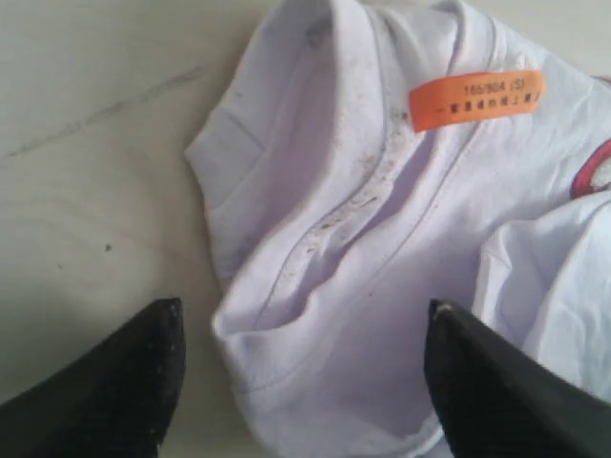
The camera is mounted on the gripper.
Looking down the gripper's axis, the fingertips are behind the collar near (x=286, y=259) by 2.2 cm.
